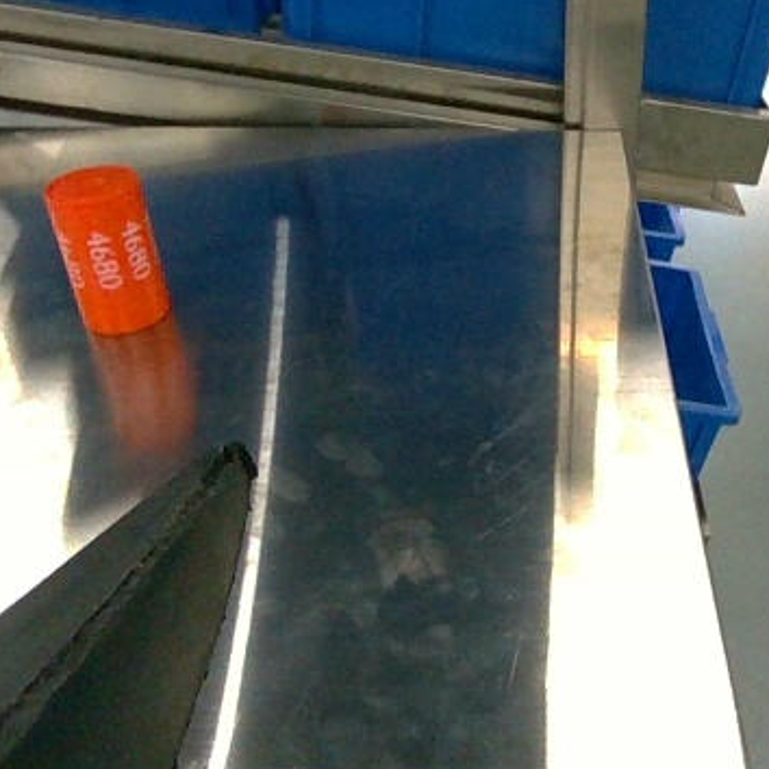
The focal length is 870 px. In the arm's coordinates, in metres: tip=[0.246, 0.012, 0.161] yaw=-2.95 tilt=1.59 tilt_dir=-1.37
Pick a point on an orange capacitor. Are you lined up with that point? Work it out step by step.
Orange capacitor: pixel (98, 211)
Where the gripper would land if lowered straight down: below the picture
Error right in the picture: about -0.228 m
Error up in the picture: about 0.324 m
Picture right, in the arm's axes = (cos(yaw), sin(yaw)) = (cos(-2.95), sin(-2.95)) = (-0.982, -0.190)
Picture up, in the arm's axes = (-sin(yaw), cos(yaw)) = (0.190, -0.982)
Move = error right * picture right + error up * picture up = -0.228 * (-0.982, -0.190) + 0.324 * (0.190, -0.982) = (0.285, -0.275) m
Target = tip + move = (0.246, 0.012) + (0.285, -0.275) = (0.531, -0.263) m
Distance to move = sqrt(0.285^2 + (-0.275)^2) = 0.396 m
Lined up (within 0.02 m)? 0.396 >= 0.02, so no
